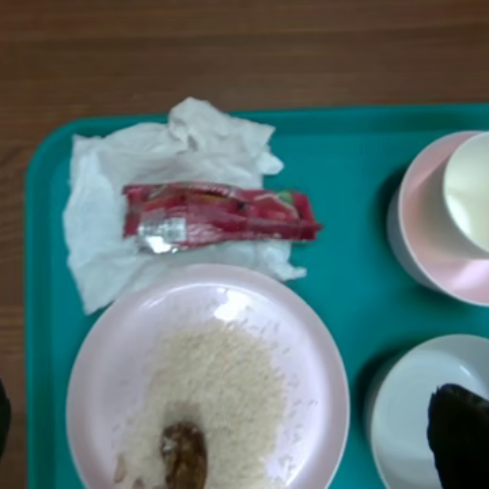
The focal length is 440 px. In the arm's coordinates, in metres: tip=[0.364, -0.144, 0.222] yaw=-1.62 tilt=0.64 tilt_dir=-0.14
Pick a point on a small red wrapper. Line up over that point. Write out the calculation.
Small red wrapper: at (185, 215)
Where the gripper would land: (197, 348)
Gap right in the image ≈ -0.010 m
Gap up in the image ≈ 0.088 m
Image right, in the arm's axes = (cos(yaw), sin(yaw)) = (cos(-1.62), sin(-1.62)) = (-0.049, -0.999)
Image up, in the arm's axes = (-sin(yaw), cos(yaw)) = (0.999, -0.049)
Move = gap right * image right + gap up * image up = -0.010 * (-0.049, -0.999) + 0.088 * (0.999, -0.049) = (0.088, 0.006) m
Goal = tip + move = (0.364, -0.144) + (0.088, 0.006) = (0.452, -0.138) m
Length of the move = sqrt(0.088^2 + 0.006^2) = 0.088 m
Already lined up (within 0.02 m)? 0.088 >= 0.02, so no
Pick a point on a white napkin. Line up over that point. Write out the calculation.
White napkin: at (209, 147)
Where the gripper would land: (197, 348)
Gap right in the image ≈ 0.005 m
Gap up in the image ≈ 0.138 m
Image right, in the arm's axes = (cos(yaw), sin(yaw)) = (cos(-1.62), sin(-1.62)) = (-0.049, -0.999)
Image up, in the arm's axes = (-sin(yaw), cos(yaw)) = (0.999, -0.049)
Move = gap right * image right + gap up * image up = 0.005 * (-0.049, -0.999) + 0.138 * (0.999, -0.049) = (0.138, -0.012) m
Goal = tip + move = (0.364, -0.144) + (0.138, -0.012) = (0.502, -0.156) m
Length of the move = sqrt(0.138^2 + (-0.012)^2) = 0.139 m
Already lined up (within 0.02 m)? 0.139 >= 0.02, so no
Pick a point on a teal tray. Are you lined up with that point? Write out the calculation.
Teal tray: at (345, 148)
Where the gripper would land: (197, 348)
Gap right in the image ≈ 0.113 m
Gap up in the image ≈ 0.154 m
Image right, in the arm's axes = (cos(yaw), sin(yaw)) = (cos(-1.62), sin(-1.62)) = (-0.049, -0.999)
Image up, in the arm's axes = (-sin(yaw), cos(yaw)) = (0.999, -0.049)
Move = gap right * image right + gap up * image up = 0.113 * (-0.049, -0.999) + 0.154 * (0.999, -0.049) = (0.148, -0.120) m
Goal = tip + move = (0.364, -0.144) + (0.148, -0.120) = (0.512, -0.264) m
Length of the move = sqrt(0.148^2 + (-0.120)^2) = 0.191 m
Lined up (within 0.02 m)? 0.191 >= 0.02, so no
